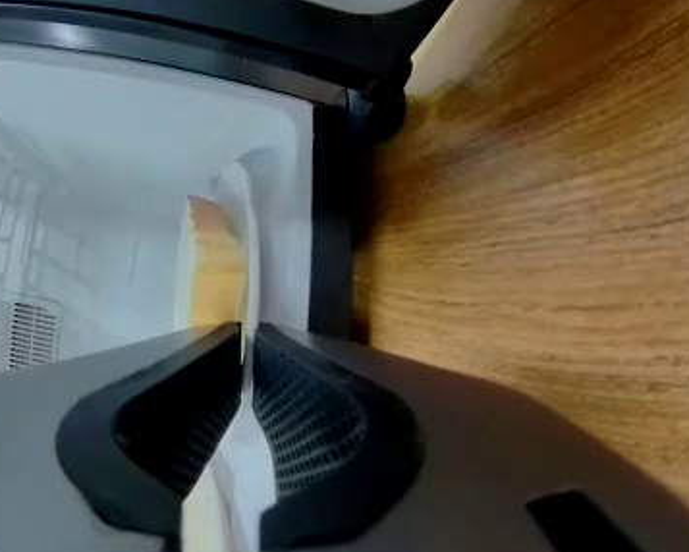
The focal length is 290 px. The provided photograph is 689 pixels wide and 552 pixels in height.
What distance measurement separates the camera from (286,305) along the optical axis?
127mm

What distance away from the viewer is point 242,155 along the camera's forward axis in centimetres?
14.2

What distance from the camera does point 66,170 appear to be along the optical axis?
151mm

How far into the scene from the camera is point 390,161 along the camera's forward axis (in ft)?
0.485

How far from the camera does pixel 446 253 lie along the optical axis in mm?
124

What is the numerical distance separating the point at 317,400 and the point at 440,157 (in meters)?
0.106

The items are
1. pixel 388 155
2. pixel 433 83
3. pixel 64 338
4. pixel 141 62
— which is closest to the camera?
pixel 141 62

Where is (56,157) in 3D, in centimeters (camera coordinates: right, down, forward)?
(-20.3, -7.4, 13.0)

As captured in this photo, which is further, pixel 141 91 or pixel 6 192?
pixel 6 192

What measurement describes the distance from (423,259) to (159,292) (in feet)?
0.836

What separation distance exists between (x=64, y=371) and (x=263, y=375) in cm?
6.7

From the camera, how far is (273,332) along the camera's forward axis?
0.108m

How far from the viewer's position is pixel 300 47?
7.7 centimetres

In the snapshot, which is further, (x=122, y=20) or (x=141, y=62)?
(x=141, y=62)

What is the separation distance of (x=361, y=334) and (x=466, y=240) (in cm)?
7.5

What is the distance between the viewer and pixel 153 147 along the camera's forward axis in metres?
0.134

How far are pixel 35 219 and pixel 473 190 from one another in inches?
14.13

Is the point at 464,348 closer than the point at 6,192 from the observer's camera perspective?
Yes

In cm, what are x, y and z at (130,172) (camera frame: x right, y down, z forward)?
(-15.3, -6.9, 16.3)

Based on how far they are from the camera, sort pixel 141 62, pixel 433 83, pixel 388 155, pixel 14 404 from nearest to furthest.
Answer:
pixel 14 404 < pixel 141 62 < pixel 433 83 < pixel 388 155

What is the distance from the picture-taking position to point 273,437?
106 mm

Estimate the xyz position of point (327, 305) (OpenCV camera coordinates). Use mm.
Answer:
(-7, 13, 131)

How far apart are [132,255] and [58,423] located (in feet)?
0.864
